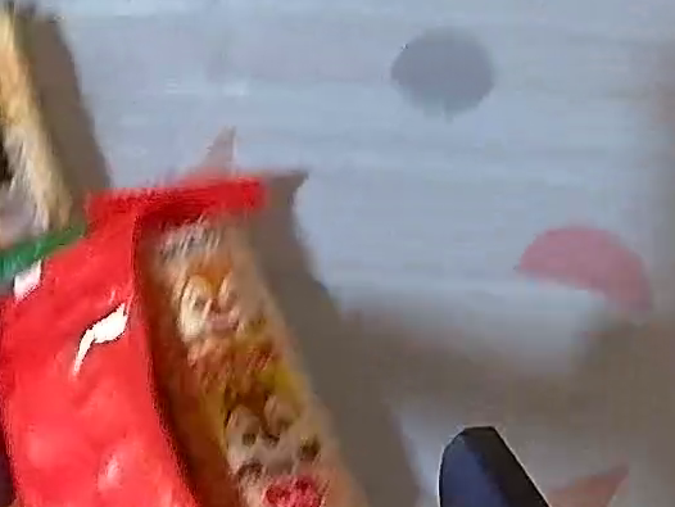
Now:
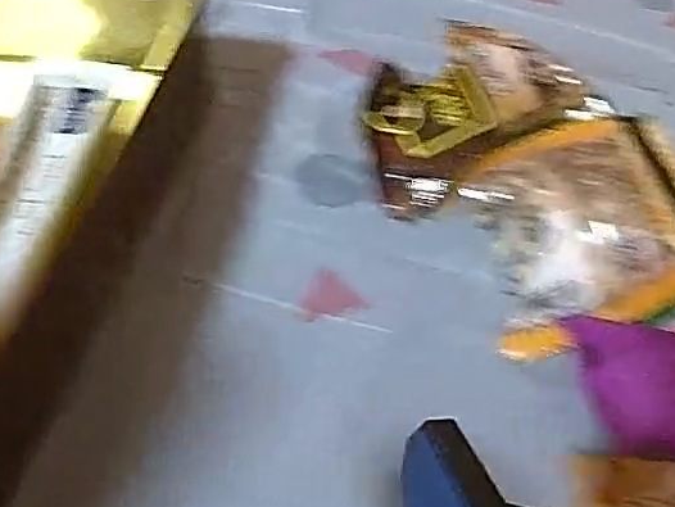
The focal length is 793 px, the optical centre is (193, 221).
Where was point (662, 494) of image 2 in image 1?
out of view
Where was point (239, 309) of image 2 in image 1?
out of view
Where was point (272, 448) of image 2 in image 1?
out of view
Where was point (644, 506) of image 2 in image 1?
out of view
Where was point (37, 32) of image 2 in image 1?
out of view
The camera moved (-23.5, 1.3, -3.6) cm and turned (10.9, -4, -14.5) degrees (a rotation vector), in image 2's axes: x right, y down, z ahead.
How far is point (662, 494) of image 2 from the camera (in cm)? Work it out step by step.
Match in image 1: out of view, so can't triangulate
Depth ≈ 18.7 cm
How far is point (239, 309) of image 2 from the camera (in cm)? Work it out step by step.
Match in image 1: out of view, so can't triangulate
Depth ≈ 28.2 cm
